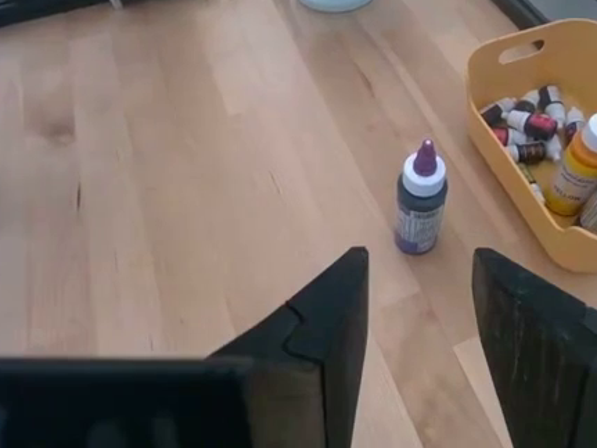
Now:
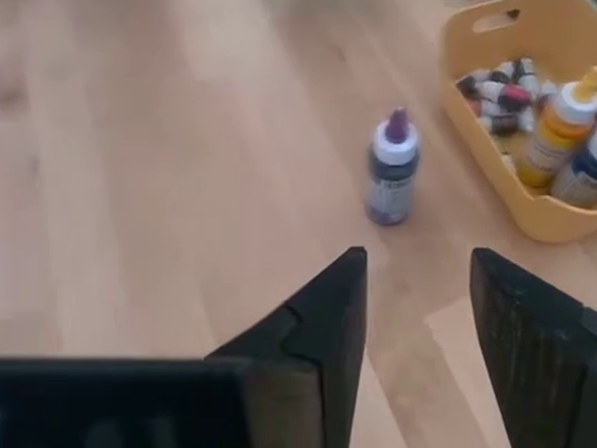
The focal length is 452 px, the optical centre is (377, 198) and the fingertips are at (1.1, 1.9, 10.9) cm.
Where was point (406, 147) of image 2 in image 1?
[434, 179]
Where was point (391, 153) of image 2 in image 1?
[420, 185]
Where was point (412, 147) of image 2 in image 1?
[440, 179]
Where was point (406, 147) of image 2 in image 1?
[435, 179]
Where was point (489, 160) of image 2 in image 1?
[517, 188]
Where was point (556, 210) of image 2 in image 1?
[585, 241]
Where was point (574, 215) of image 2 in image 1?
out of view
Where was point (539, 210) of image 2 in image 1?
[568, 241]
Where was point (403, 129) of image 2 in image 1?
[432, 163]
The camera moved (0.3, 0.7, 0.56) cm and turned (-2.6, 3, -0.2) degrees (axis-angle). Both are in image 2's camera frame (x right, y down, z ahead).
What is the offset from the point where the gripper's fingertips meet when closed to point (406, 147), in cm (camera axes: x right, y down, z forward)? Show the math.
In image 1: (434, 179)
Lens distortion: small, but the shift is too small to rely on once the turn is undone
Depth ≈ 28.3 cm
Right of the camera = (x − centre x) × depth ÷ focal length = (406 − 377) × 28.3 ÷ 452 = 1.8 cm
Down from the camera = (y − centre y) × depth ÷ focal length = (147 − 198) × 28.3 ÷ 452 = -3.2 cm
Offset = (right, down, depth) − fingertips = (1.8, -3.2, 28.3) − (1.1, 1.9, 10.9) = (0.7, -5.1, 17.4) cm
Between the fingers? no
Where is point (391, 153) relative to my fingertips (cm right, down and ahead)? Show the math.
In image 1: (420, 185)
Lens distortion: small
Without the rotation = (420, 185) rotated by (2.6, -3, 0.2) degrees = (396, 165)
Shift in y = 165 − 153 = 12 px
Pixels from centre = 165 − 198 = -33 px
Depth = (focal length × move down − pixels from centre × move ahead) ÷ shift = (452 × 0.7 − (-33) × 0.56) ÷ 12 = (316.4 − (-18.48)) ÷ 12 = 334.88 ÷ 12 = 27.9 cm
Right of the camera = (x − centre x) × depth ÷ focal length = (391 − 377) × 27.9 ÷ 452 = 0.9 cm
Down from the camera = (y − centre y) × depth ÷ focal length = (153 − 198) × 27.9 ÷ 452 = -2.8 cm
Offset = (right, down, depth) − fingertips = (0.9, -2.8, 27.9) − (1.1, 1.9, 10.9) = (-0.2, -4.7, 17.0) cm
Between the fingers? no
